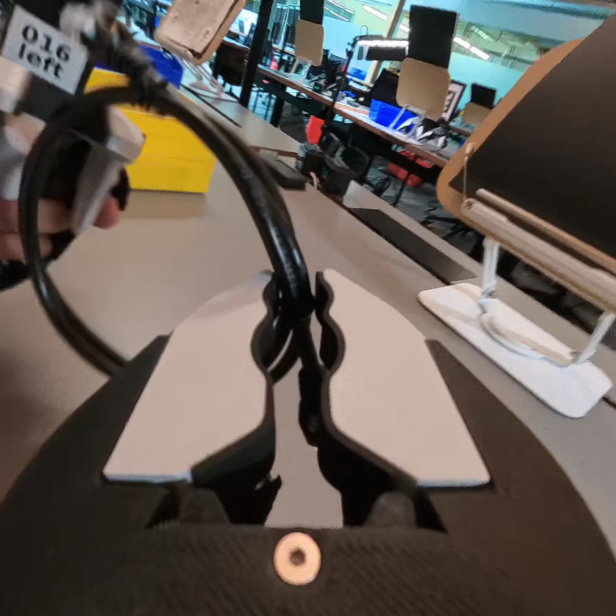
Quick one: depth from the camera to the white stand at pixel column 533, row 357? Estimated at 48.4 centimetres.
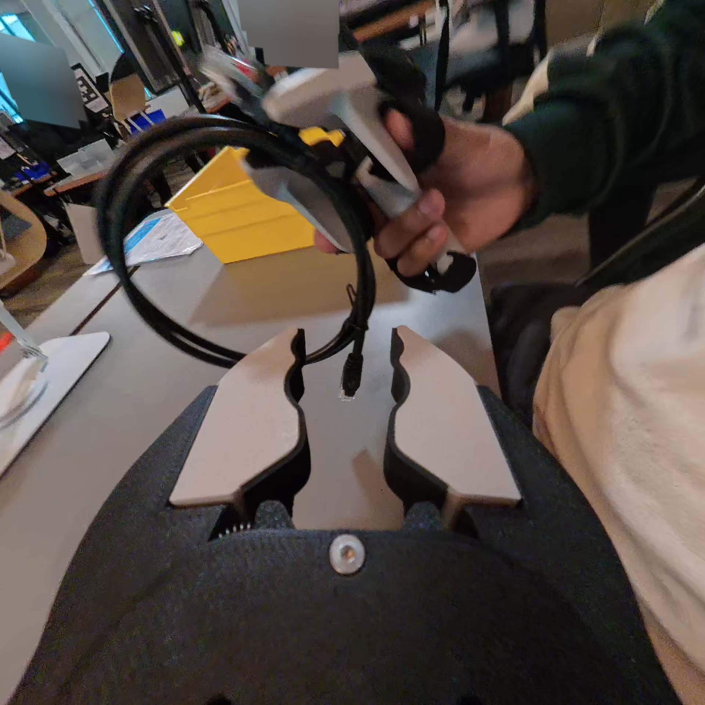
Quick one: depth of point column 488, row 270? Estimated at 132.1 centimetres.
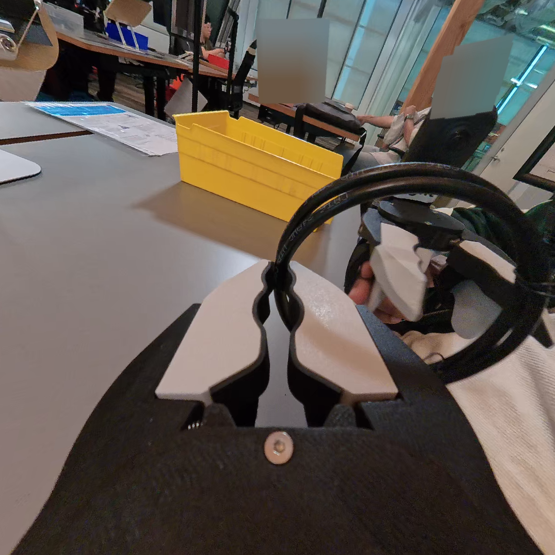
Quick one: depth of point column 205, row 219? Estimated at 38.3 centimetres.
